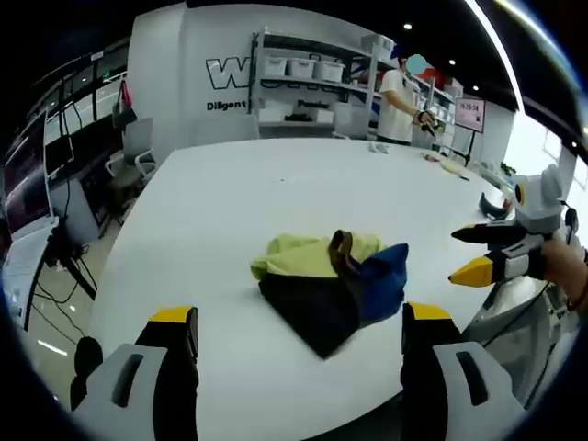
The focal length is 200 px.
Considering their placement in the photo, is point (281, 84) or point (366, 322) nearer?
point (366, 322)

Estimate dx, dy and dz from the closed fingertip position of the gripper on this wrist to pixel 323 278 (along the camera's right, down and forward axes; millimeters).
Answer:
(38, 31, 138)

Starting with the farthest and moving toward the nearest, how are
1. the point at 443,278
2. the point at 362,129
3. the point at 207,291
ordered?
the point at 362,129 → the point at 443,278 → the point at 207,291

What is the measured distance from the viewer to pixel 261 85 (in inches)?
85.23

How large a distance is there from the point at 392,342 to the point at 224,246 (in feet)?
1.079

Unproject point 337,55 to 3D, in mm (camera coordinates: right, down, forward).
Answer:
(598, -2517, 2141)

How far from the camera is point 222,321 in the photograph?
0.229 meters

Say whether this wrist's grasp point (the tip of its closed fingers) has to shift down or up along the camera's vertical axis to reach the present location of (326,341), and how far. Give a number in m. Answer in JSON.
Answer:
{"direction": "down", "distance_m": 0.102}

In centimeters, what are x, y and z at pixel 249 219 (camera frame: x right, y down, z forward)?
(-10.9, -0.3, 42.3)

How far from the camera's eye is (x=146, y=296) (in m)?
0.231

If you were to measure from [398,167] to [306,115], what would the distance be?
1.733 m

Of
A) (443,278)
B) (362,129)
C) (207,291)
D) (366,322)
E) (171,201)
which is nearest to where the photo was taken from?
(366,322)

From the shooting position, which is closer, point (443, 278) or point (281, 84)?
point (443, 278)

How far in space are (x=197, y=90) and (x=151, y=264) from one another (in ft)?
8.405

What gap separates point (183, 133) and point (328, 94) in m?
2.219

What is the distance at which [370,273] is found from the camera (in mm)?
277

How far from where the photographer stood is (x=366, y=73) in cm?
246.3

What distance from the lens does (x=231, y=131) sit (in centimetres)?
106.1

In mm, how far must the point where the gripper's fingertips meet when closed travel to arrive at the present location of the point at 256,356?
148

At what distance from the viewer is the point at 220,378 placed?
0.163 m

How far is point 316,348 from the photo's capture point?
0.683ft

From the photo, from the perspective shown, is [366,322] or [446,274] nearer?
[366,322]

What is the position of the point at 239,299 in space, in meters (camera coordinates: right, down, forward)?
(-0.087, 0.116, 0.262)

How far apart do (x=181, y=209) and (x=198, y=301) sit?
0.281 m

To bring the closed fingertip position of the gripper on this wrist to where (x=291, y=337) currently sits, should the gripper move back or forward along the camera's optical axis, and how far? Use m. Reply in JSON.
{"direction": "forward", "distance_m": 0.099}

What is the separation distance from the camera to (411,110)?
116.2 centimetres

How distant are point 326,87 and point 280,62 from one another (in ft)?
3.647
